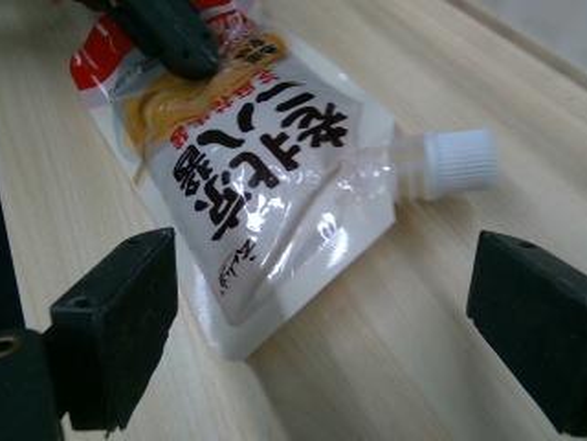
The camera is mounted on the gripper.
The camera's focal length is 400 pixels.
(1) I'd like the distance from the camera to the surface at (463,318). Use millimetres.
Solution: 115 millimetres or so.
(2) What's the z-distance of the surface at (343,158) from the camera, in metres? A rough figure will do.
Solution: I'd say 0.13 metres.
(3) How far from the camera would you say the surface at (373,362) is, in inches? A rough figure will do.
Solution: Somewhere near 5 inches.
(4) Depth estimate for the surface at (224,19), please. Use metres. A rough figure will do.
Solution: Maybe 0.17 metres.
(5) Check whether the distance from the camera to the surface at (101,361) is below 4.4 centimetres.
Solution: No.
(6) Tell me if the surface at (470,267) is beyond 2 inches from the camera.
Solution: Yes.
